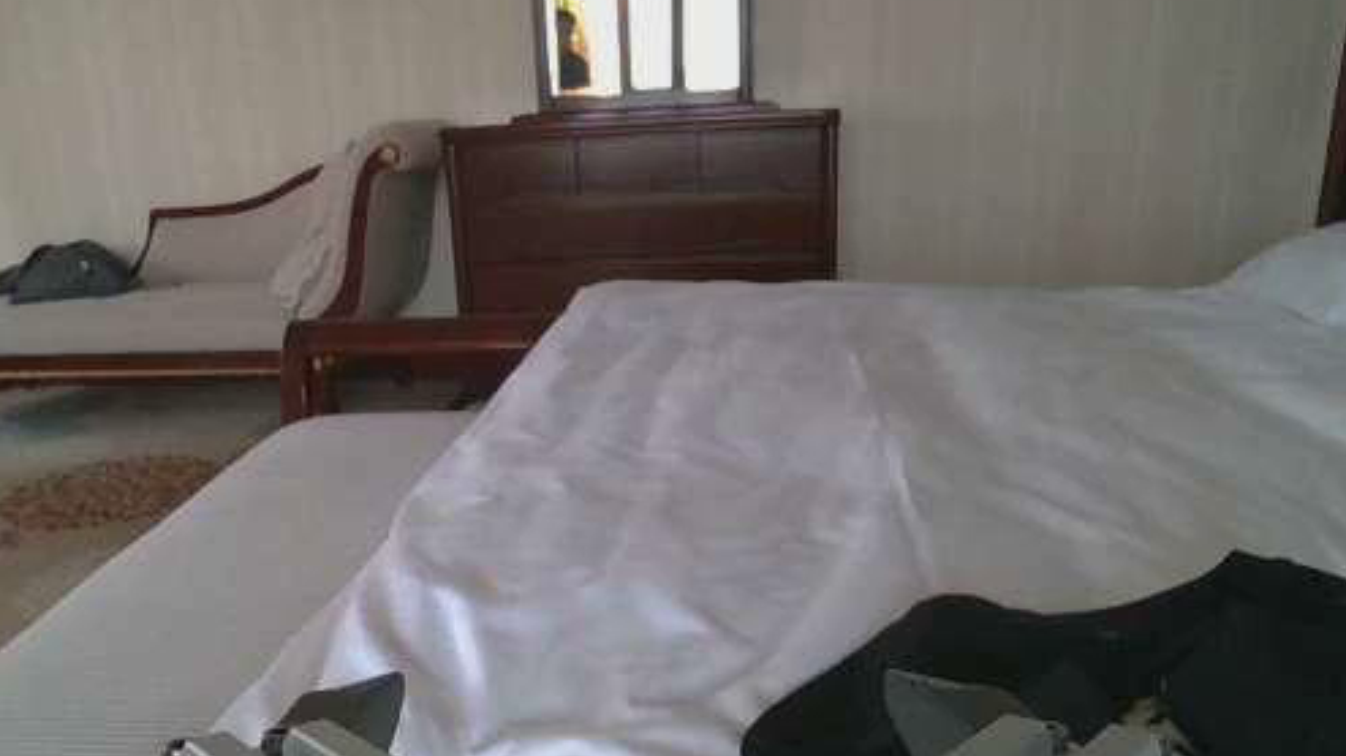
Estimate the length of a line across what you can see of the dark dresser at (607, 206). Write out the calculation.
Actual size ≈ 112.2 cm
Opposite edges: (452, 219), (835, 189)
Apparent size = √((835 − 452)² + (219 − 189)²) = 384 px
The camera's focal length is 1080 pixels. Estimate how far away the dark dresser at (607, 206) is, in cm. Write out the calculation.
Depth = focal length × actual size ÷ apparent size = 1080 × 112.2 ÷ 384 = 315.6 cm
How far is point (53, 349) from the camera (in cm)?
319.1
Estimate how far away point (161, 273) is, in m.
3.705
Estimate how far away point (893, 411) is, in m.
1.005
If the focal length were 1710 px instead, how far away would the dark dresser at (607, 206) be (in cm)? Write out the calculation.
Depth = focal length × actual size ÷ apparent size = 1710 × 112.2 ÷ 384 = 499.6 cm
